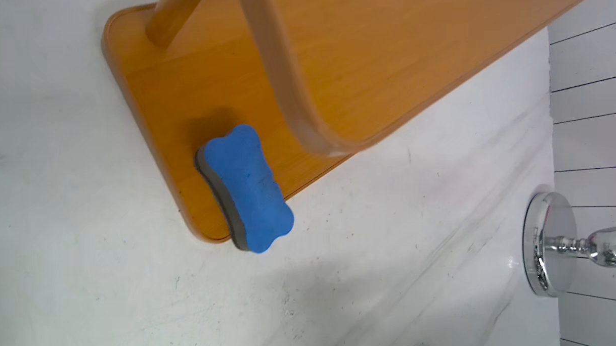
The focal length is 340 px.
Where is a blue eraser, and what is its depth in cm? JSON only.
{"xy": [232, 164], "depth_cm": 20.0}
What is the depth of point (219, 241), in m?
0.22
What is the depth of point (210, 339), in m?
0.22
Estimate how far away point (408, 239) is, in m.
0.34
